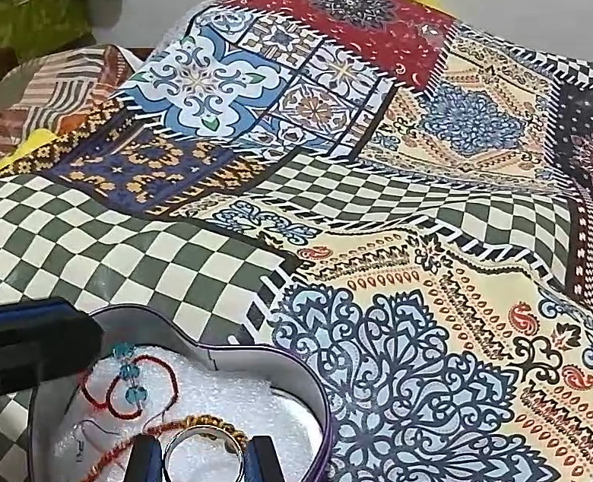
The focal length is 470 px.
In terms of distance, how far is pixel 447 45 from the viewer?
0.513 metres

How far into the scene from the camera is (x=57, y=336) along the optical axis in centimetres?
11.0

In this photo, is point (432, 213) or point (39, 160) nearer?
point (432, 213)

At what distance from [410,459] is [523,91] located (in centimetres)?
48.7

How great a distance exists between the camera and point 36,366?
0.326ft

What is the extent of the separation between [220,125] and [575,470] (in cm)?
34.1

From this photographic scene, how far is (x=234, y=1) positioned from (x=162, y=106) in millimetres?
203

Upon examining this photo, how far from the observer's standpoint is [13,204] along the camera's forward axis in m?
0.228

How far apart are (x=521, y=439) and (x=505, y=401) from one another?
2.2cm

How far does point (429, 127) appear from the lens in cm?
43.5

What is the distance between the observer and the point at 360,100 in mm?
432

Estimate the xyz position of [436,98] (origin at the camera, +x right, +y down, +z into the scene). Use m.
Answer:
(0.151, -0.152, 0.465)

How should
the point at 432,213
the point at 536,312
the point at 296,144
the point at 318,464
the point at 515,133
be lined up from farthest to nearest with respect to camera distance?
the point at 515,133, the point at 296,144, the point at 432,213, the point at 536,312, the point at 318,464

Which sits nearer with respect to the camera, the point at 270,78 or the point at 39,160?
the point at 39,160

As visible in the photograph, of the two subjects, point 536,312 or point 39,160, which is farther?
point 39,160

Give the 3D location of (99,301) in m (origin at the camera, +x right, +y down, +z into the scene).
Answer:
(-0.086, 0.025, 0.193)

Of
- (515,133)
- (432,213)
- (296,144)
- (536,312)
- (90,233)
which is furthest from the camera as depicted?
(515,133)

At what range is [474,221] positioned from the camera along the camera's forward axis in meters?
0.252

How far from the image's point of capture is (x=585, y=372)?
171 millimetres

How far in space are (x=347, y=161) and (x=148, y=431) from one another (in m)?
0.272

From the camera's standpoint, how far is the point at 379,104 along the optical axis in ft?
1.430

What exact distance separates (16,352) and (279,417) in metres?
0.082

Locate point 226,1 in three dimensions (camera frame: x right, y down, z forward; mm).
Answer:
(-65, -279, 490)
